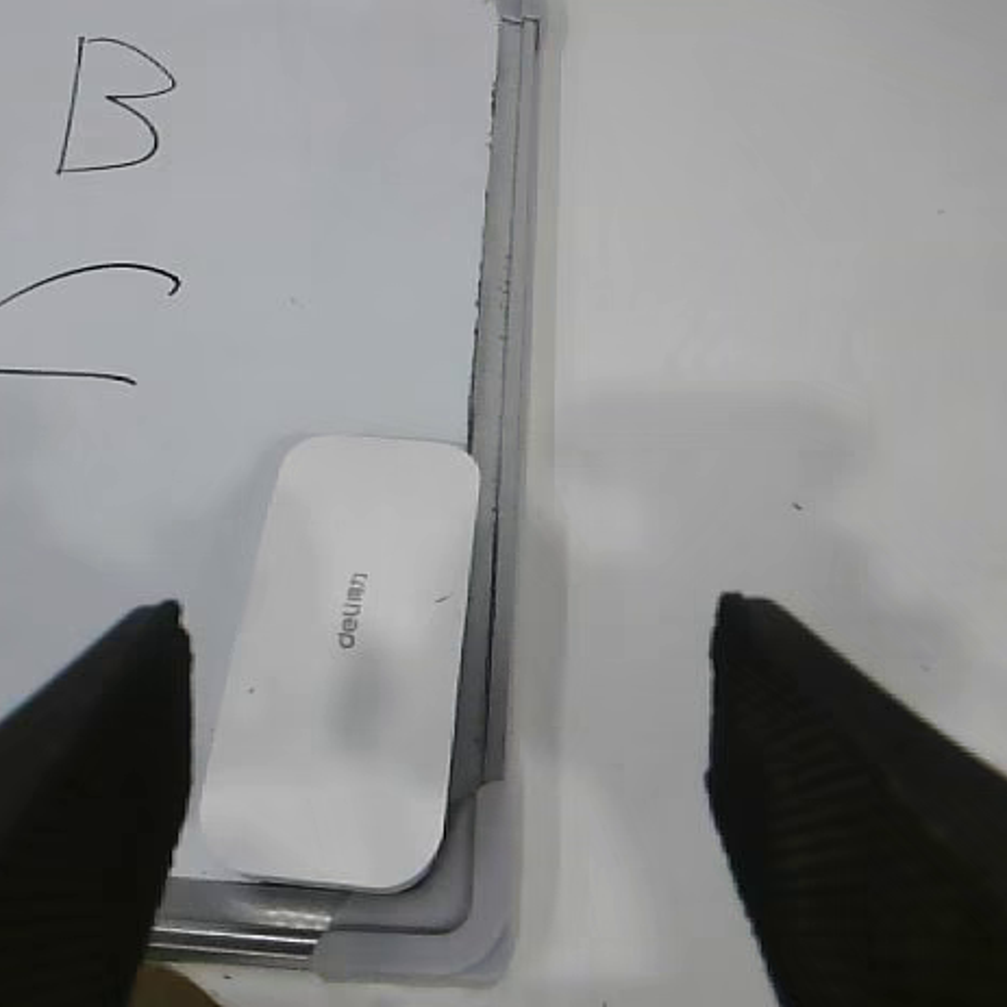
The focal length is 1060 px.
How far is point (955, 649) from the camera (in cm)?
32.7
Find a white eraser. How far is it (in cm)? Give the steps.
Location: (327, 777)
Edges: (235, 649), (457, 673)
Apparent span = √((457 - 235)² + (673 - 649)²) = 223 px
Physical span ≈ 5.9 cm
Distance from the camera = focal length · physical span / apparent span = 1060 · 5.9 / 223 = 28.0 cm
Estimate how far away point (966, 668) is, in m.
0.32
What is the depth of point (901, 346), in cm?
39.6
